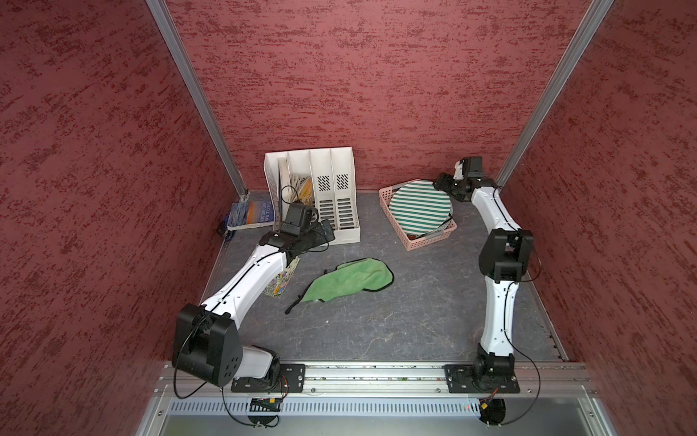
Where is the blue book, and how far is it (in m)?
(239, 211), 1.134 m
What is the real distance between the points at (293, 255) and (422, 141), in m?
0.724
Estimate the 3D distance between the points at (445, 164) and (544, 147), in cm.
35.6
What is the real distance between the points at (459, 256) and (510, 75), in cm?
64.8
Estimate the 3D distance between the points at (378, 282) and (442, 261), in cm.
27.1
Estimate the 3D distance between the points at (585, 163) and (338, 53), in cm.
81.3
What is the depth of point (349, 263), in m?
0.982
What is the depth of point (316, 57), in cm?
81.9
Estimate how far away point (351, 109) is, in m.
0.951
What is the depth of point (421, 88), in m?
0.895
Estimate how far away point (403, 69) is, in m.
0.844
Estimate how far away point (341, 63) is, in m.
0.831
